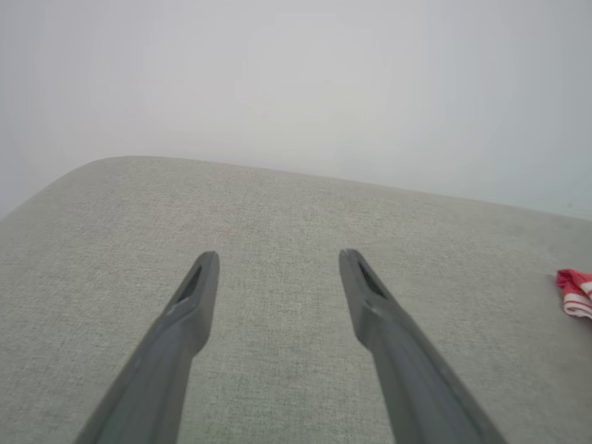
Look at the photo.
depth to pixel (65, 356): 6.6 inches.
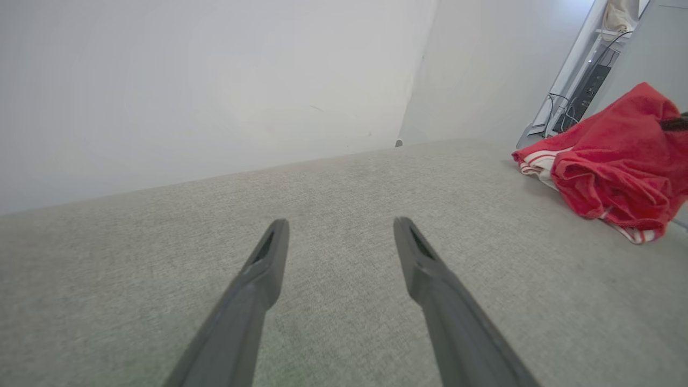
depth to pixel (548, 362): 5.0 inches.
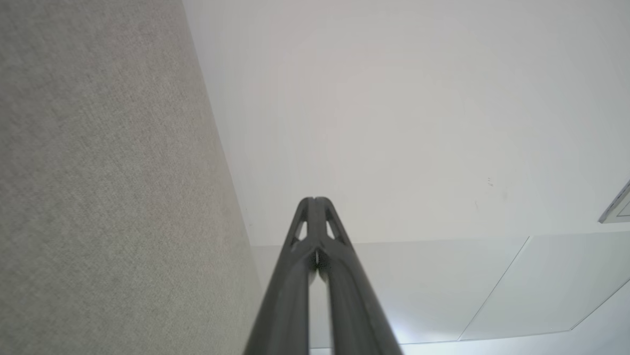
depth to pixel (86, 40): 5.7 inches.
